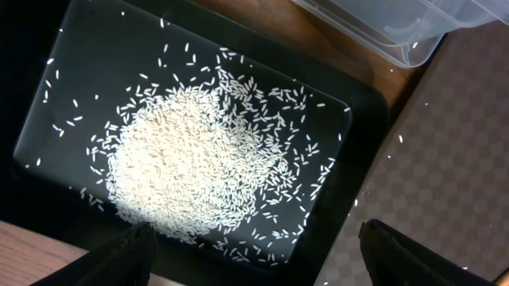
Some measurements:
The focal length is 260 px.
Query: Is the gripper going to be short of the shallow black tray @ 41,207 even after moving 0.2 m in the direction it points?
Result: no
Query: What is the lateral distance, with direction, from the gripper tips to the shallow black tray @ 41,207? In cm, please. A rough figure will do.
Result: Just about 17 cm left.
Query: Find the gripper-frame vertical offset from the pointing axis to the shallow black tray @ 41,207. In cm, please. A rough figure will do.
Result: Shift 6 cm down.
